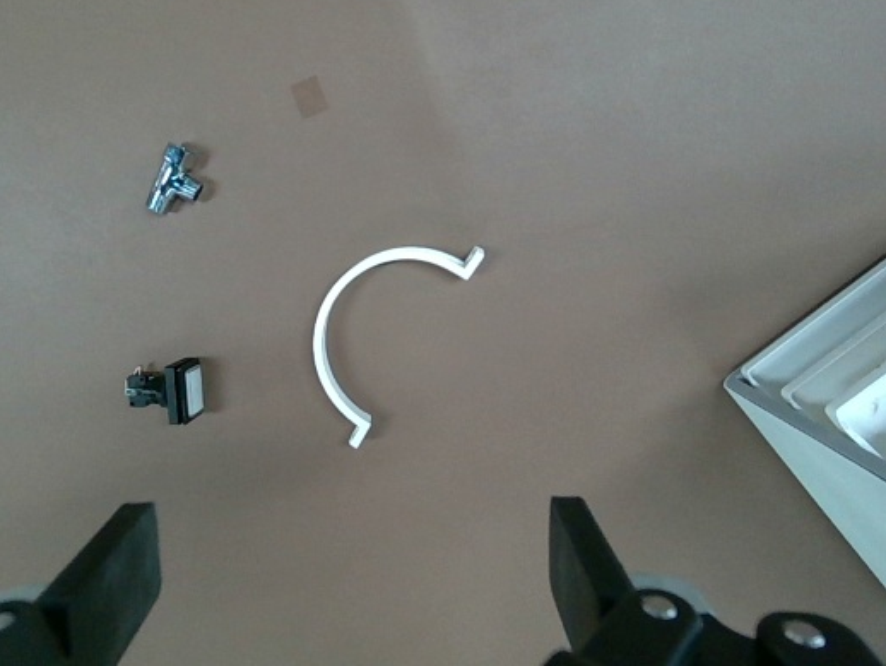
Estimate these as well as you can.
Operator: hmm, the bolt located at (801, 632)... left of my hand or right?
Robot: From what I can see, right.
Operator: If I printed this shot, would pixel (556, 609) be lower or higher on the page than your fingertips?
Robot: In the shot, pixel (556, 609) appears lower than the fingertips.
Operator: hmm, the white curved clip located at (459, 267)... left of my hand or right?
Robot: From what I can see, right.
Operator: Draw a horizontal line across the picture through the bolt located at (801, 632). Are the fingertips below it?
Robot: No.
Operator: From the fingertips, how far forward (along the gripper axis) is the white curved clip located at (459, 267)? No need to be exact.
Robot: Estimated 38 centimeters.
